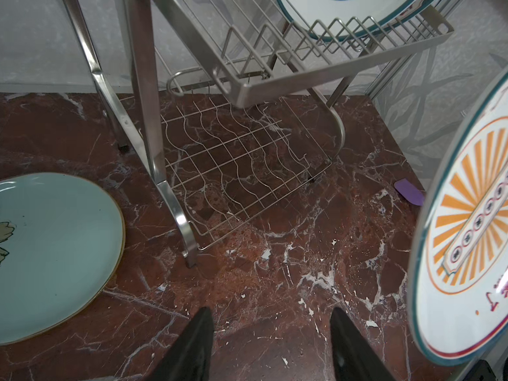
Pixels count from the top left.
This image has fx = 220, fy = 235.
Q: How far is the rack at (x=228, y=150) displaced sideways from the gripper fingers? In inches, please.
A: left by 3.7 inches
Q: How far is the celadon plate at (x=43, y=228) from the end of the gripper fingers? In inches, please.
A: ~14.9 inches
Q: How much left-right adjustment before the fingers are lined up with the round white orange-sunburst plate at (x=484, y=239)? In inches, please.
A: right by 6.4 inches
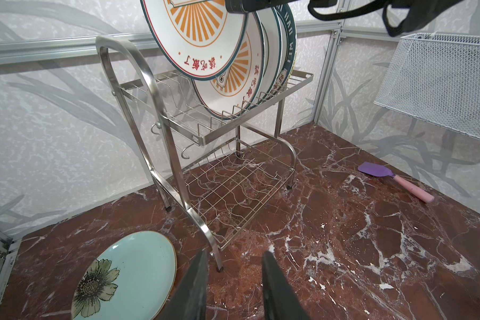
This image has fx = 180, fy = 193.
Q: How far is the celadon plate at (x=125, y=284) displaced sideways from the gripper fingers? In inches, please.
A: left by 9.4 inches
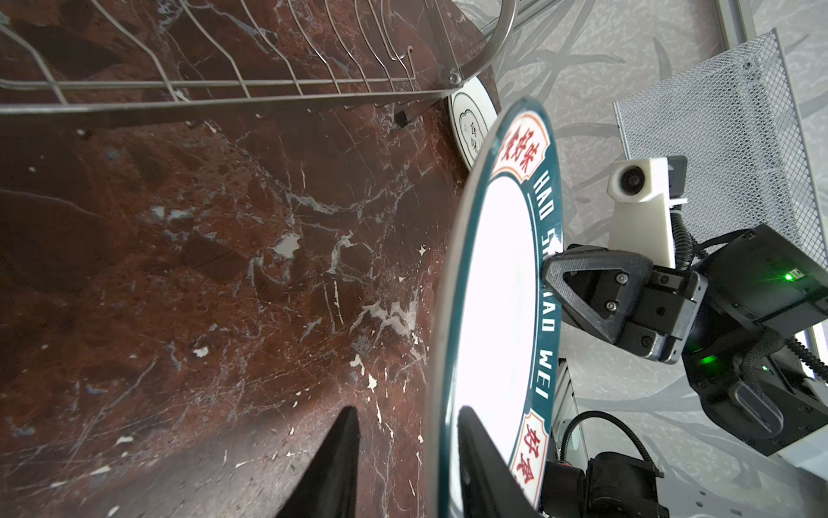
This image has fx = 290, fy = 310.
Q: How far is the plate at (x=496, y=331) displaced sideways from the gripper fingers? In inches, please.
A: right by 1.9 inches
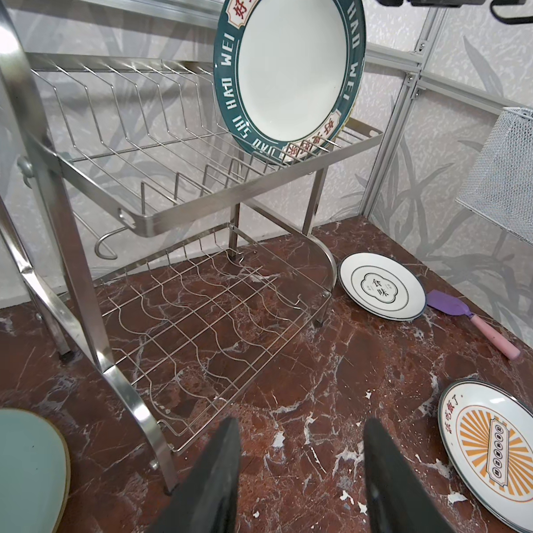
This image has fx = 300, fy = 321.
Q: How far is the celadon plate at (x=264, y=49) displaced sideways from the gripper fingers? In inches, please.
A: left by 1.7 inches
